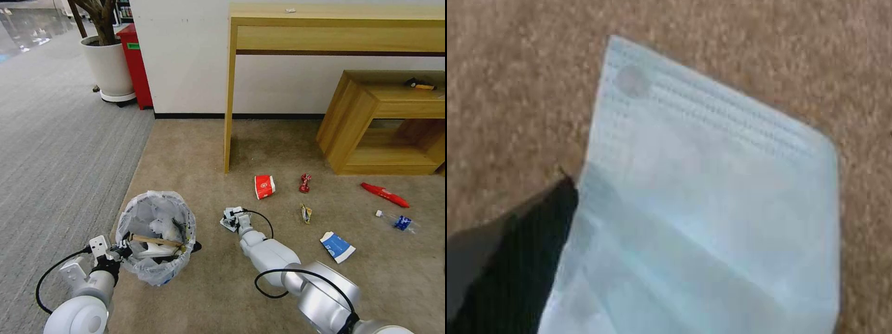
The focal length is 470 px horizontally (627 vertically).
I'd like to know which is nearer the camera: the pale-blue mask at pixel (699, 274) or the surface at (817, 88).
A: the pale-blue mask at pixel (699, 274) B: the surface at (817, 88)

A

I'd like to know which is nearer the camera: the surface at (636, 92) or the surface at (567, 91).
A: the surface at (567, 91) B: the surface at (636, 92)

B

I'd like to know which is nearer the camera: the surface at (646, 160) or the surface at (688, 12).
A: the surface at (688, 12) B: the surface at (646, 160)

B

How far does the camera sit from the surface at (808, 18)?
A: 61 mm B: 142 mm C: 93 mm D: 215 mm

D

